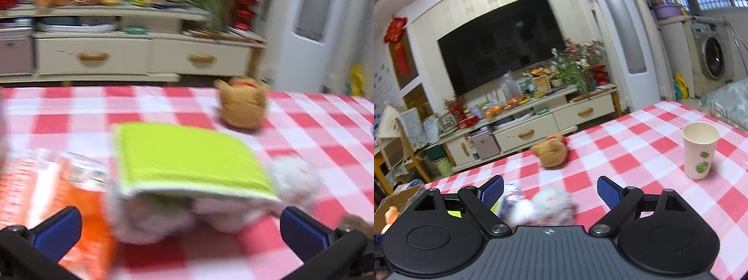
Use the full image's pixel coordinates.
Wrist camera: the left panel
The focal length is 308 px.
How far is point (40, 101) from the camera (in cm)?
43.0
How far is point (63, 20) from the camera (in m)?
1.206
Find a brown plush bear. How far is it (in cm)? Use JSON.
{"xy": [241, 105], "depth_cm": 42.0}
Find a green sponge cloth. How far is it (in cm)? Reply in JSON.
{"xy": [188, 161], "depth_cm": 21.1}
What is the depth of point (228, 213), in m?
0.254
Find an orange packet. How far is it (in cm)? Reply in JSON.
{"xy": [35, 186], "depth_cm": 19.6}
